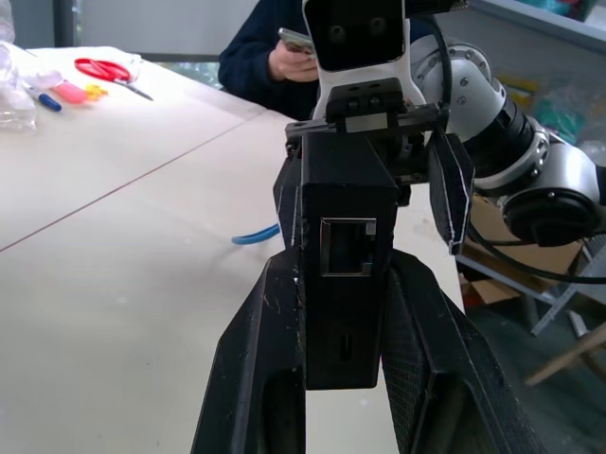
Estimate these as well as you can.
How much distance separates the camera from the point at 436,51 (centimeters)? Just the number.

22.9

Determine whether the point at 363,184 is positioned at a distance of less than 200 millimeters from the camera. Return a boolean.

True

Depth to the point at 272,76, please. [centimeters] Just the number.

75.7

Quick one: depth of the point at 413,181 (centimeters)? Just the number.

16.2

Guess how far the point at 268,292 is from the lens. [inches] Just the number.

2.9

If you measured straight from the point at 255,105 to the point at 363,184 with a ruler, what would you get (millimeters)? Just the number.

723

